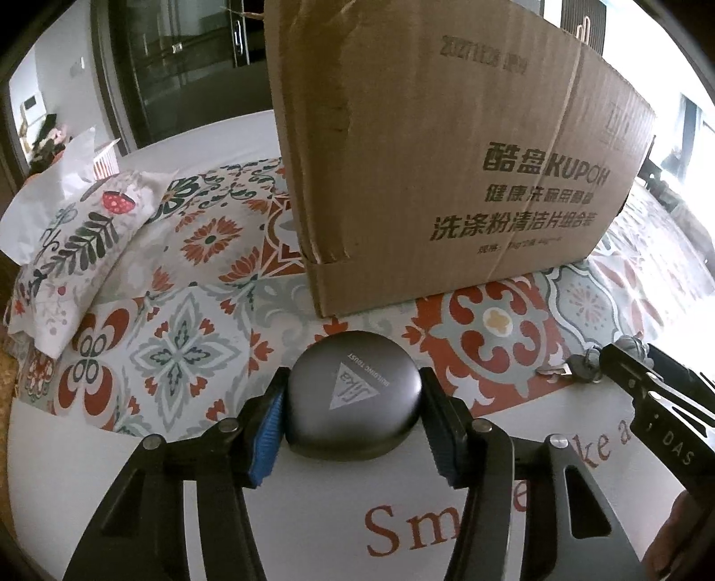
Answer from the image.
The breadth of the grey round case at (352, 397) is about 2.0 inches.
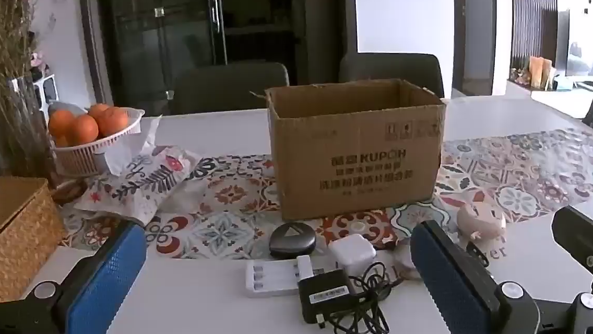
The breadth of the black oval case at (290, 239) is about 2.2 inches.
